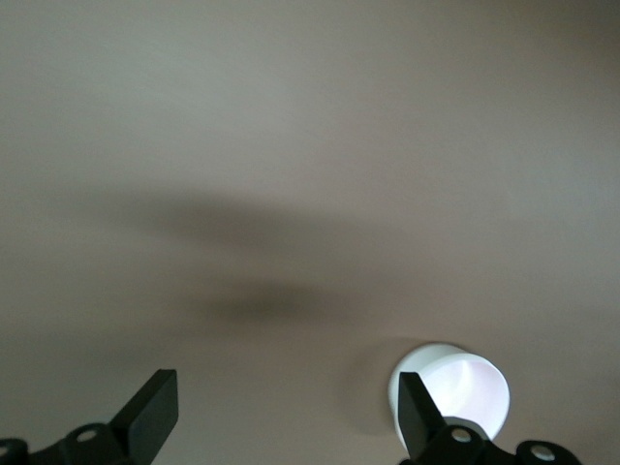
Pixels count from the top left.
Q1. Report the depth difference of pixel (592,220) with respect to pixel (45,258). A rough figure will do.
A1. I'd say 4 inches.

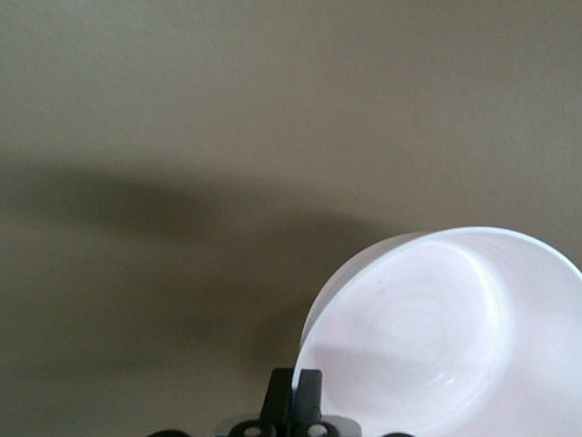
Q2. Report the depth difference of pixel (468,43) with respect to pixel (476,416). A rough figure will do.
A2. I'd say 4 inches.

